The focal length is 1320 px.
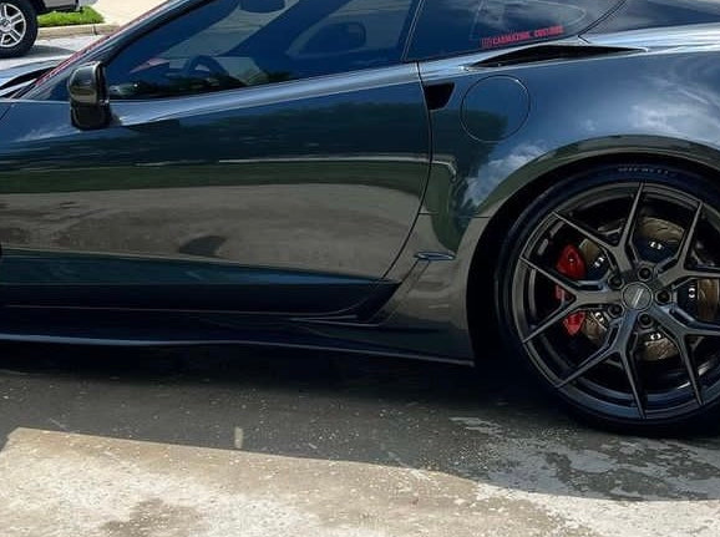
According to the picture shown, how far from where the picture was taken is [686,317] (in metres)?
3.67

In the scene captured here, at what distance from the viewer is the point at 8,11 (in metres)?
13.4

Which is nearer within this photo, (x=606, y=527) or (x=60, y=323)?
(x=606, y=527)

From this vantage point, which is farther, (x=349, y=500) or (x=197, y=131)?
(x=197, y=131)

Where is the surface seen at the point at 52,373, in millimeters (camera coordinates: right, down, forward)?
(-1038, 354, 4422)

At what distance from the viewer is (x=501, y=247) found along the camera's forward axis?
380cm

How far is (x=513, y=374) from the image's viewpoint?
433 centimetres

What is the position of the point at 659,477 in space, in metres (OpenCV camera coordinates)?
(0.79, 0.55, 3.52)

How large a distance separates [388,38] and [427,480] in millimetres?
1348

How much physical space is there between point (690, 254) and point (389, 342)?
0.91 m

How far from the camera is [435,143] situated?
12.4 ft

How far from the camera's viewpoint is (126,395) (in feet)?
13.8

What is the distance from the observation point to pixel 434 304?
385 cm

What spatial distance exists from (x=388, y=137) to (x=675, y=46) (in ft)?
2.77

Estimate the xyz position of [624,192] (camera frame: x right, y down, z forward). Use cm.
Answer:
(72, -21, 363)

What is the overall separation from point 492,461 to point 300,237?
0.88 m

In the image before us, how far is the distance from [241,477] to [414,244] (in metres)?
0.84

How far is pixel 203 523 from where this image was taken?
3.27 m

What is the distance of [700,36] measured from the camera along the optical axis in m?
3.73

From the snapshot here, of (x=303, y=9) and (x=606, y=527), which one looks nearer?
(x=606, y=527)

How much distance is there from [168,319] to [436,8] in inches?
50.1
